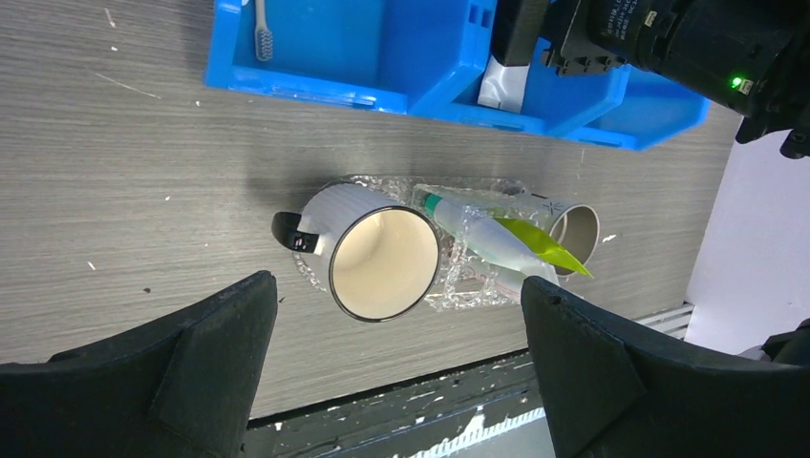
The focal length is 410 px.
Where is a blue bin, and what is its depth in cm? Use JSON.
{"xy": [389, 56], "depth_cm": 34.2}
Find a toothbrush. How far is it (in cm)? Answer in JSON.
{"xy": [263, 32], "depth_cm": 29.6}
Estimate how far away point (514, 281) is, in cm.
35.1
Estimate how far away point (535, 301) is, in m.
0.131
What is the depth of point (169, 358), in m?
0.081
